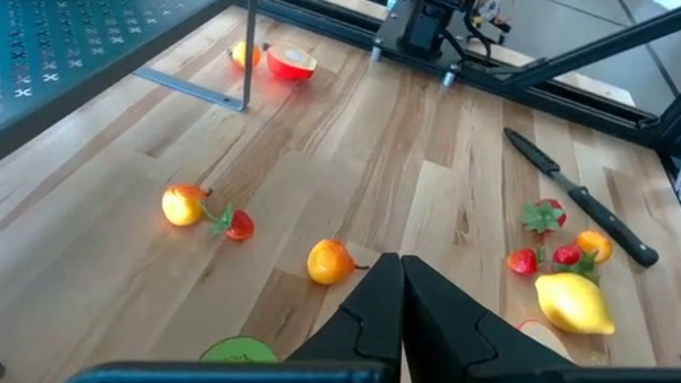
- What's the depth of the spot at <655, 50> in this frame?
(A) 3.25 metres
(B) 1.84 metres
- A
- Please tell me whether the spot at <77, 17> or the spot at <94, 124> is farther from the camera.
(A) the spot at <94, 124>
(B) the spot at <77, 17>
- A
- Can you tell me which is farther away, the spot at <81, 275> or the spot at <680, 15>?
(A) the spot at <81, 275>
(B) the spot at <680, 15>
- B
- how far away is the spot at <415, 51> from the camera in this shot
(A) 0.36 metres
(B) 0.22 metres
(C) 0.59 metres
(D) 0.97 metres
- C
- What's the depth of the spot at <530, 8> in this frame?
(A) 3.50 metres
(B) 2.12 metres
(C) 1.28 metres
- A
